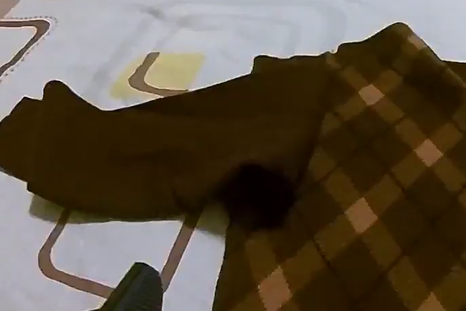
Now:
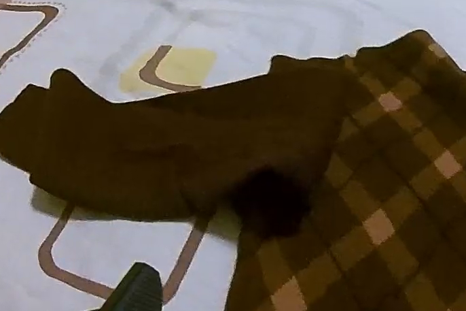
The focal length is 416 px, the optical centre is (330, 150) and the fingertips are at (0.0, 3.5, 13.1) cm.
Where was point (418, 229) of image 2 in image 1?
[402, 217]
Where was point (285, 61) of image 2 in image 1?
[267, 61]
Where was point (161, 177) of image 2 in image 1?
[151, 179]
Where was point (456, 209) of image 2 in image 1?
[441, 197]
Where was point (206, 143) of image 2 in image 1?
[194, 144]
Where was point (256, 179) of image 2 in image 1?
[242, 176]
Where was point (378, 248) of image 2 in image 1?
[361, 235]
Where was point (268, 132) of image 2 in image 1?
[253, 129]
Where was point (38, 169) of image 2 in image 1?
[35, 178]
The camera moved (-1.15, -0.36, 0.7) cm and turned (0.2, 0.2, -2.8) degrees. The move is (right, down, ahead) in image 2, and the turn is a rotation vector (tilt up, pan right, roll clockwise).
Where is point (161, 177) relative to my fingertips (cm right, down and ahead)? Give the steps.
In image 1: (151, 179)
Lens distortion: too large to triangulate
Depth ≈ 24.6 cm
Right of the camera ≈ -10.6 cm
Down from the camera ≈ 1.7 cm
Offset = (right, down, depth) - fingertips = (-10.6, 1.7, 24.6) - (0.0, 3.5, 13.1) = (-10.6, -1.8, 11.5) cm
Would closing now pinch that exact spot? no
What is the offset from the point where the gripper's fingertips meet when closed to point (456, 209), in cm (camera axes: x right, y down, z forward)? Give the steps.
In image 1: (441, 197)
Lens distortion: too large to triangulate
Depth ≈ 24.1 cm
Right of the camera ≈ 7.6 cm
Down from the camera ≈ 3.6 cm
Offset = (right, down, depth) - fingertips = (7.6, 3.6, 24.1) - (0.0, 3.5, 13.1) = (7.6, 0.1, 11.0) cm
Would closing now pinch that exact spot? no
